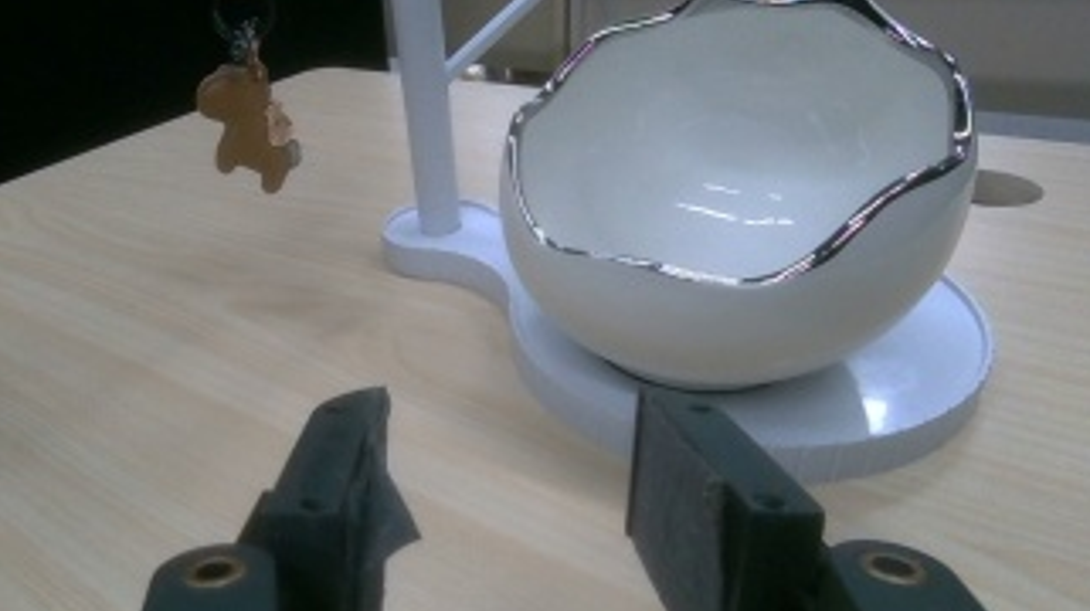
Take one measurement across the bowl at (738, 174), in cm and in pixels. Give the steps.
True span ≈ 12.3 cm
Edges: (500, 190), (969, 190)
Span in pixels = 969 - 500 = 469 px
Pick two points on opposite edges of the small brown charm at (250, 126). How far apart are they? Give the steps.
True span ≈ 3.1 cm
Edges: (217, 143), (281, 111)
Span in pixels = sqrt((281 - 217)^2 + (143 - 111)^2) = 72 px
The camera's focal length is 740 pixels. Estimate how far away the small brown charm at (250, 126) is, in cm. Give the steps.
Depth = focal length * true span / span in pixels = 740 * 3.1 / 72 = 31.9 cm
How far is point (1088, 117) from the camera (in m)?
1.277
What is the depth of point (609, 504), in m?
0.224
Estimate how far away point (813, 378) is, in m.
0.240
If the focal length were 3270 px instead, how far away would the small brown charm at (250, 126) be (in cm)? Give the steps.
Depth = focal length * true span / span in pixels = 3270 * 3.1 / 72 = 140.8 cm
